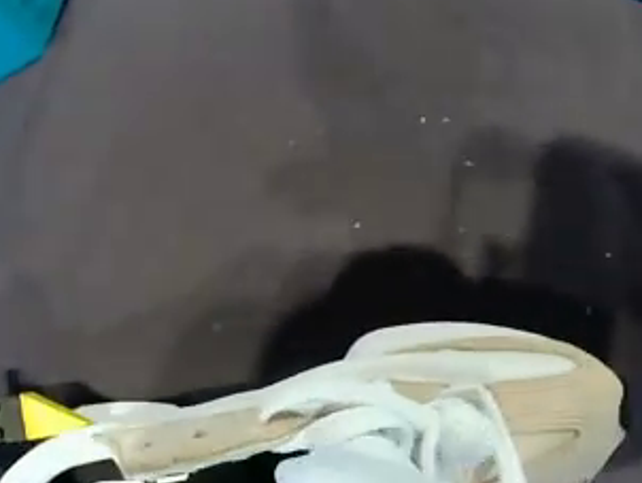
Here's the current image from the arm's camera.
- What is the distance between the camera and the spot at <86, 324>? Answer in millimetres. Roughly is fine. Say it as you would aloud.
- two hundred twenty-three millimetres
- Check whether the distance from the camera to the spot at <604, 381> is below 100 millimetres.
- no
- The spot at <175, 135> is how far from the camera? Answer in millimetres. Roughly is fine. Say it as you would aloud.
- two hundred thirty-six millimetres
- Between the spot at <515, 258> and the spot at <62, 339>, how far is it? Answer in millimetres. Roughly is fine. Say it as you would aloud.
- two hundred fifty-one millimetres
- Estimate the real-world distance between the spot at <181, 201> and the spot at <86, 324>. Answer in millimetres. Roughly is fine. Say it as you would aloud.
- eighty-five millimetres
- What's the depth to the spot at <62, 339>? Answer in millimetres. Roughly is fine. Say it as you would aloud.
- two hundred twenty-three millimetres
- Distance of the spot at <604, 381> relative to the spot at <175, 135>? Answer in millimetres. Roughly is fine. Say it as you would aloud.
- two hundred forty millimetres
